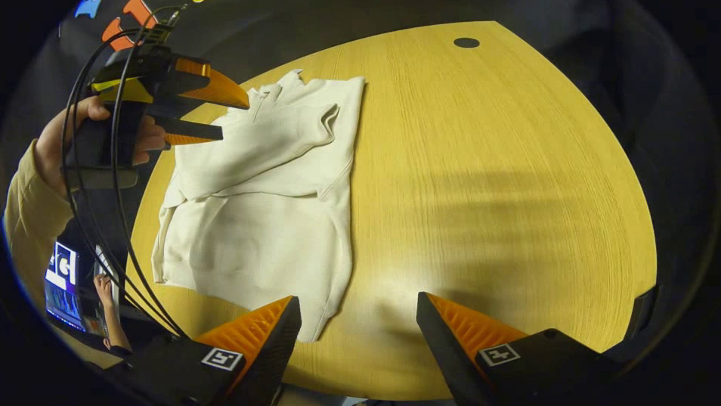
Input: Along the viewing direction, how far away is the point at (545, 119)? [cm] Format: JSON
Output: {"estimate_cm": 23.5}
Input: How far does the camera sit from the sleeve at (273, 139)? [cm] Format: JSON
Output: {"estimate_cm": 37.2}
Input: Any idea how far the table at (499, 199) is from the garment at (267, 199)? [cm] Format: JSON
Output: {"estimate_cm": 27.6}
Input: Let me know whether the garment at (267, 199) is farther from the camera than 10 cm. Format: JSON
Output: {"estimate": true}
Input: which one closer to camera, the table at (499, 199) or the point at (177, 223)? Format: JSON
Output: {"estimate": "table at (499, 199)"}
Input: Does the camera see the point at (416, 84) at a greater distance than the point at (270, 336)? Format: JSON
Output: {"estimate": true}
Input: How far is the point at (490, 23) from me, looking through this camera? [cm] Format: JSON
Output: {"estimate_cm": 36.9}
Input: Can you tell how far the point at (403, 65) is from the camera? [cm] Format: JSON
Output: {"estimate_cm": 37.6}
